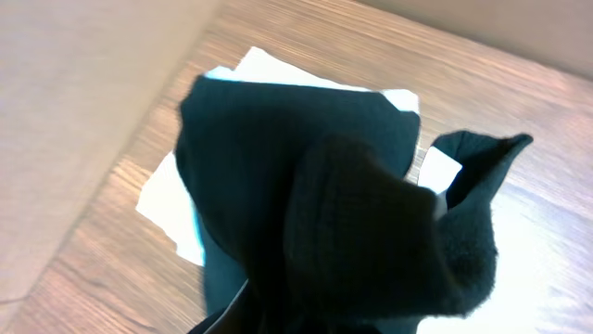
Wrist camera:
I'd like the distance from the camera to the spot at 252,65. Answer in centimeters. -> 45.7 cm or so.
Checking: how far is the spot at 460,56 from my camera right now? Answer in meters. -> About 0.410 m from the camera.
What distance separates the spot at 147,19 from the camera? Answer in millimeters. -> I'd estimate 405 mm.
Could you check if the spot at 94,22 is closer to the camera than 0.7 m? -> yes
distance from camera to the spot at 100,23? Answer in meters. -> Somewhere near 0.355 m.
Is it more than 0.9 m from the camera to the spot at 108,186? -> no
